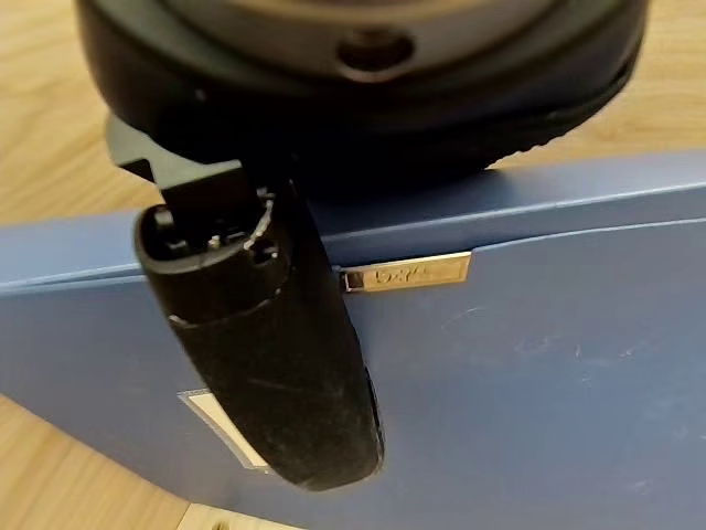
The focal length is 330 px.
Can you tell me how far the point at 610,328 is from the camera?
88 mm

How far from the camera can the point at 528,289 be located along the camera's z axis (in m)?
0.080

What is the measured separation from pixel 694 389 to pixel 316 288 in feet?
0.391

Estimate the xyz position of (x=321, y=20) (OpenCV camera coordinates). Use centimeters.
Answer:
(-0.4, -3.3, 4.3)

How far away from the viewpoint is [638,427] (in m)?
0.112

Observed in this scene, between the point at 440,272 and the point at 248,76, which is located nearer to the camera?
the point at 248,76

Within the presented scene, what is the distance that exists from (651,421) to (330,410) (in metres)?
0.111

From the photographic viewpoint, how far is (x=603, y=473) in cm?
13.0

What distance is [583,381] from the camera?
98mm

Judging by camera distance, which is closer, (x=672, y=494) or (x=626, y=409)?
(x=626, y=409)

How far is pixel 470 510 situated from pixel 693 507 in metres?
0.095

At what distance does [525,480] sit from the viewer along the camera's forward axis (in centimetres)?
13.7

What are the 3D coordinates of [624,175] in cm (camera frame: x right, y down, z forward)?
(6.1, -2.3, 7.4)

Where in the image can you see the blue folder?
[530,377]

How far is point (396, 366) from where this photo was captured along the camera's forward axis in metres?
0.093

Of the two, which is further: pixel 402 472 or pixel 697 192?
pixel 402 472

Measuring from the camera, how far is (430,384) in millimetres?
98

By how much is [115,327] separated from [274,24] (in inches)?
3.46
